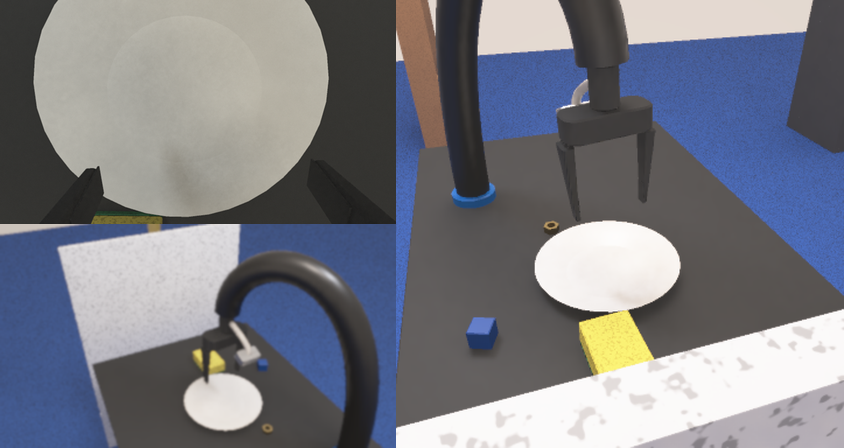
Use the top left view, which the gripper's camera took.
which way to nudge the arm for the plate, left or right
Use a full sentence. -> Relative to the end effector, the plate falls on the left.
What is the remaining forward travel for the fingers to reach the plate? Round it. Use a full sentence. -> The fingertips would draw even with the plate after a forward move of 12 cm.
